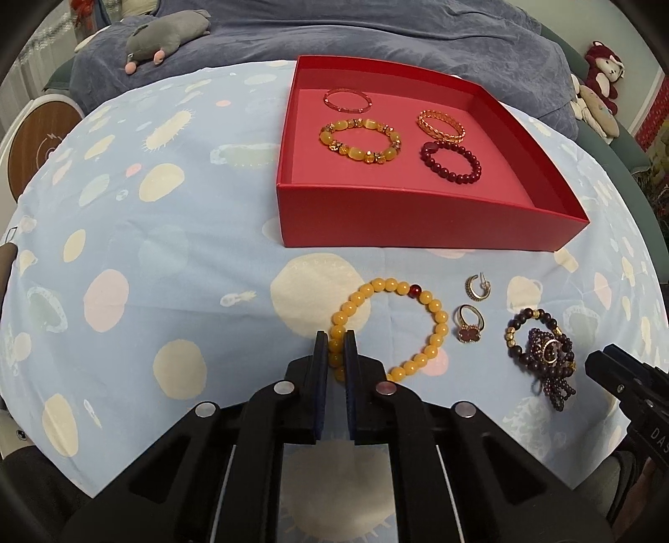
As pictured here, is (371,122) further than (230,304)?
Yes

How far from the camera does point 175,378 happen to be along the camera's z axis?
10.8 cm

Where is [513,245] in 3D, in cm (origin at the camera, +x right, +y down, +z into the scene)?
(13.4, -1.9, 15.9)

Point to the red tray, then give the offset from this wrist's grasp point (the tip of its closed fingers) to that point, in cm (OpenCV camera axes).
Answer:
(418, 226), offset (4.6, -6.0, 0.5)

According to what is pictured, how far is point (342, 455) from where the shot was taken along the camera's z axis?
10.0cm

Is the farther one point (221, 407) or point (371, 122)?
point (371, 122)

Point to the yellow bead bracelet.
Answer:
(391, 326)

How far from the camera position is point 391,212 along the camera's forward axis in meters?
0.124

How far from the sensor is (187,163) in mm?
179

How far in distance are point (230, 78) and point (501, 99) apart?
0.921m

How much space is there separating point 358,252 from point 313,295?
0.037m

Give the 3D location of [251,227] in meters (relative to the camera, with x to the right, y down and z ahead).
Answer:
(-0.052, -0.027, 0.153)

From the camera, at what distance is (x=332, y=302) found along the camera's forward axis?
13.6 cm

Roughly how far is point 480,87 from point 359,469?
41.0cm

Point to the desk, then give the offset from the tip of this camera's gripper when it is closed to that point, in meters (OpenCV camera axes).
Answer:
(176, 251), offset (-0.101, -0.048, 0.011)

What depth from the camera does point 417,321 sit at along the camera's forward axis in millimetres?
135

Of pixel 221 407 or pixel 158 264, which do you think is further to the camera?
pixel 158 264

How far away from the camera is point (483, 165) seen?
21.3cm

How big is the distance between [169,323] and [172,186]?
0.370ft

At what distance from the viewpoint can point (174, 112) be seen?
0.225m
